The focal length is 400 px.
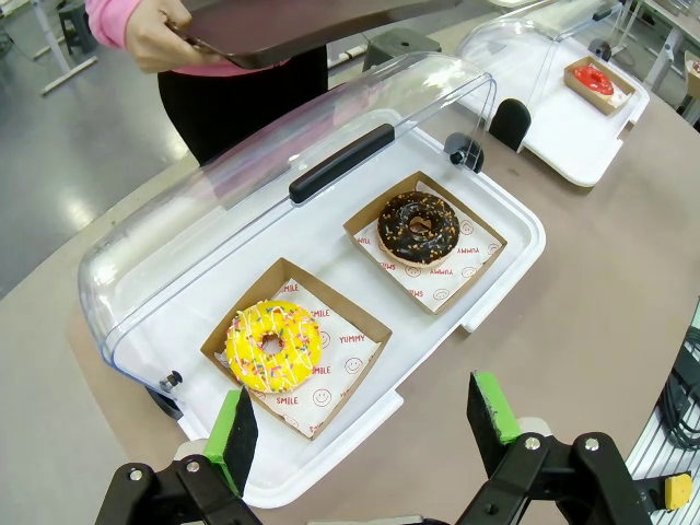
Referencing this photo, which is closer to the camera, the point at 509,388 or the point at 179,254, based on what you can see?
the point at 179,254

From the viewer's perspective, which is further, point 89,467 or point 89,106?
point 89,106

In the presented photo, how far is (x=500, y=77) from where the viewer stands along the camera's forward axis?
485 mm

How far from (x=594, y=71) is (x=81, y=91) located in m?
2.87

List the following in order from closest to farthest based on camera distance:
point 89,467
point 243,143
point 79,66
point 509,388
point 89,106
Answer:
1. point 243,143
2. point 509,388
3. point 89,467
4. point 89,106
5. point 79,66

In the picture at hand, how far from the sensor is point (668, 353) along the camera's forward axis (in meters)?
0.40

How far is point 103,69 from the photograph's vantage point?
2183 millimetres

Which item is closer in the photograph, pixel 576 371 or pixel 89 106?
pixel 576 371

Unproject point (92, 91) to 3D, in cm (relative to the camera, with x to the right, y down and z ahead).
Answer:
(-172.5, -118.6, 206.2)

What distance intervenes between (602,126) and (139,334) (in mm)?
785

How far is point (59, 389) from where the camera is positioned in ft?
3.88

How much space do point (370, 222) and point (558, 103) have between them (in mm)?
451

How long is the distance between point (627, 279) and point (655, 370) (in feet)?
0.43

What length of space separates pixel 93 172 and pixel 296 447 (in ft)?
6.55

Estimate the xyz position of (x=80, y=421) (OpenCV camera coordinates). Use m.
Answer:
(-0.990, 0.563, 1.136)

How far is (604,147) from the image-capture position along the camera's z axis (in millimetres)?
544

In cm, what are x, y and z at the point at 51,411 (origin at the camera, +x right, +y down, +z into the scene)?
(-114.7, 55.2, 114.0)

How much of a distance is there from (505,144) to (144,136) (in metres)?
1.92

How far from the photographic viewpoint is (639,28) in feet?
8.96

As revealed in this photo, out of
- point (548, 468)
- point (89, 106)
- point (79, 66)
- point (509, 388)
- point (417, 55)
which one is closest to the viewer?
point (548, 468)

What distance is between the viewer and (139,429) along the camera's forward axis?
1.159ft

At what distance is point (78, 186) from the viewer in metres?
1.67

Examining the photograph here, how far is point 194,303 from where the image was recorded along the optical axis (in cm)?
41.6
